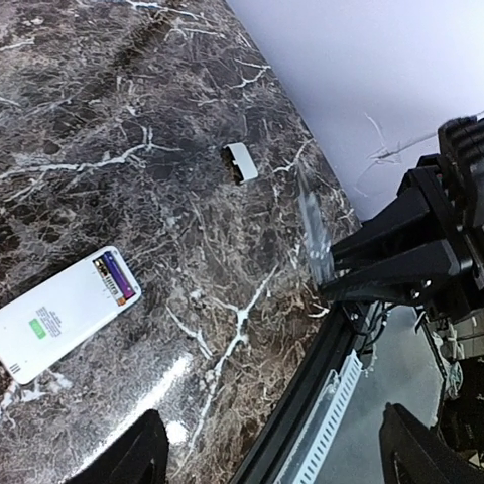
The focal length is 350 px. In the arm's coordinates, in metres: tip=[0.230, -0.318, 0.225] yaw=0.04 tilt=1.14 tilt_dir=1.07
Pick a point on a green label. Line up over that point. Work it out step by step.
Green label: pixel (34, 323)
Where the gripper would land: (69, 398)
Error right in the picture ≈ -0.039 m
Error up in the picture ≈ 0.050 m
Picture right, in the arm's axes = (cos(yaw), sin(yaw)) = (cos(0.04), sin(0.04)) = (0.999, 0.040)
Picture up, in the arm's axes = (-sin(yaw), cos(yaw)) = (-0.040, 0.999)
Move = error right · picture right + error up · picture up = -0.039 · (0.999, 0.040) + 0.050 · (-0.040, 0.999) = (-0.041, 0.048) m
New position = tip + move = (0.230, -0.318) + (-0.041, 0.048) = (0.189, -0.270) m
Length of the move = √((-0.041)² + 0.048²) = 0.063 m
Lined up to begin with (within 0.02 m)? 0.063 ≥ 0.02, so no
